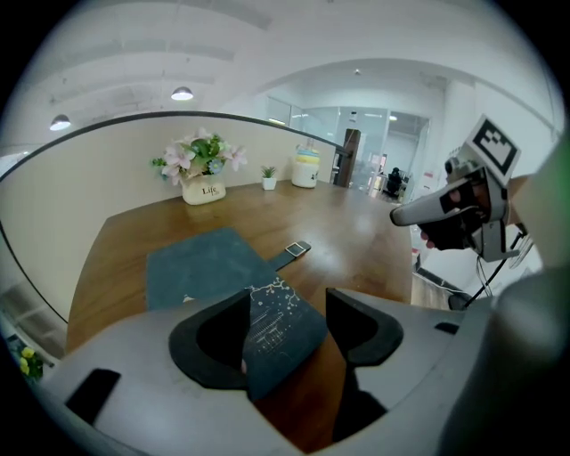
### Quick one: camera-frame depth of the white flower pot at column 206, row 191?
32cm

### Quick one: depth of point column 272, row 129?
51cm

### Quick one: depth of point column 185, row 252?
16cm

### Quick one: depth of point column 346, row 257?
21cm

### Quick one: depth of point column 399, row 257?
22cm

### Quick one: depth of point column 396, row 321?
4cm

